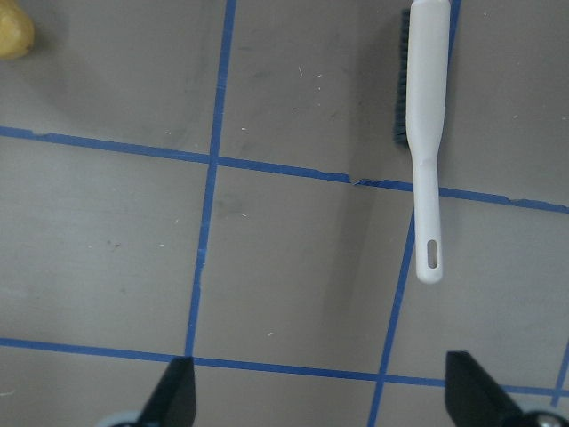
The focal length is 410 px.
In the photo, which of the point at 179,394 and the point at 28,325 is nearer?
the point at 179,394

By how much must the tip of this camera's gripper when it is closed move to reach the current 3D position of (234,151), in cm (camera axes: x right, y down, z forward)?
(-6.8, -12.7, 28.8)

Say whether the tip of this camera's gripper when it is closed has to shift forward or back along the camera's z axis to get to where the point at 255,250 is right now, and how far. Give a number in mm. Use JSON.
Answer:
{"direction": "forward", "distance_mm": 309}

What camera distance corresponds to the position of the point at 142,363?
1.590ft

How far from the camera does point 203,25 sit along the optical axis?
424 millimetres

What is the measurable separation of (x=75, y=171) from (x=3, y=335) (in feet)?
0.687

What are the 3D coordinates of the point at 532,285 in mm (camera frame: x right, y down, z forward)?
(301, 86, 503)

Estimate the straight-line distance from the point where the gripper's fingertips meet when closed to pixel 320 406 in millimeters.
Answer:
395

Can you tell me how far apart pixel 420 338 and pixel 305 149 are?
0.886 ft

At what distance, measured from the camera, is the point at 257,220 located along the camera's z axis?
1.522 ft

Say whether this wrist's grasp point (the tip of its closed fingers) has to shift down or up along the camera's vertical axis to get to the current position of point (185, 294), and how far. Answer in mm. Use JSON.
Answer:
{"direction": "down", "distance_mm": 33}

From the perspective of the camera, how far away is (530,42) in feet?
1.476

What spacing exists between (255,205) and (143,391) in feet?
0.857

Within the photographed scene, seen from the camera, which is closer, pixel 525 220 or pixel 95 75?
pixel 95 75

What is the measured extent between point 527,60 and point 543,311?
301mm

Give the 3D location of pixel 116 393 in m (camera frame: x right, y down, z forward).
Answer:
(-0.202, 0.212, 0.489)

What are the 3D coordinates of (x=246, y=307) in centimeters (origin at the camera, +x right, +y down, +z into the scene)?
(-4.6, 10.8, 48.1)

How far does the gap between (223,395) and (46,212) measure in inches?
11.52

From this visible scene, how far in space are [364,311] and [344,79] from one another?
0.878 feet

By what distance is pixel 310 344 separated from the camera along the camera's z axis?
496mm

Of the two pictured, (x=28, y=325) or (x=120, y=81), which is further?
(x=28, y=325)

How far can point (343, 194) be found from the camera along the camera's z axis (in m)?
0.466

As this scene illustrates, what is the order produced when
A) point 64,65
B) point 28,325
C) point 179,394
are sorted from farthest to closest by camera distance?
point 28,325 → point 64,65 → point 179,394

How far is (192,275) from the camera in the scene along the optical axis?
47.0cm

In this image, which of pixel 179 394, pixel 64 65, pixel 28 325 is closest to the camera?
pixel 179 394

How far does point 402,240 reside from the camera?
48.1cm

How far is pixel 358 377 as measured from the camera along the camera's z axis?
508mm
